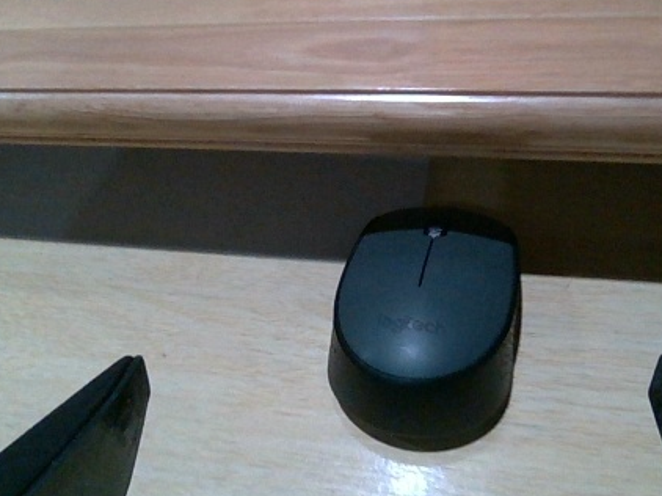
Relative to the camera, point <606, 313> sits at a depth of 216 millimetres.
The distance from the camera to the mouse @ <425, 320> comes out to 192 millimetres.
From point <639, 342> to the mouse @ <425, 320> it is 76 millimetres.
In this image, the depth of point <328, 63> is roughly 203 millimetres.
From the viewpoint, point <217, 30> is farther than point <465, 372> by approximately 49 millimetres.
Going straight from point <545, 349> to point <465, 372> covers 46 millimetres.
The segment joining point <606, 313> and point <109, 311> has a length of 189 millimetres.
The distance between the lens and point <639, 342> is 207 millimetres.
